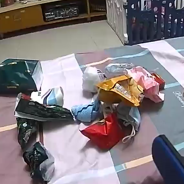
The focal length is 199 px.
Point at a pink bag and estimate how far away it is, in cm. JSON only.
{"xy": [145, 80], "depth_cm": 48.0}
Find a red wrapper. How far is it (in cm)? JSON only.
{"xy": [103, 130], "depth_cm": 39.6}
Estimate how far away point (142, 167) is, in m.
0.350
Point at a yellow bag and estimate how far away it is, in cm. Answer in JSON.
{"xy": [118, 88], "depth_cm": 39.9}
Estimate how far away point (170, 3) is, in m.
1.572
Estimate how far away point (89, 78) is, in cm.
53.8
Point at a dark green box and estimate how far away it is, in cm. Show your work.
Position in the image: (16, 76)
Edges: (15, 59), (15, 94)
Size in pixels = 94 - 59 = 35 px
True size ~ 11.0 cm
Depth = focal length * true size / size in pixels = 199 * 11.0 / 35 = 62.5 cm
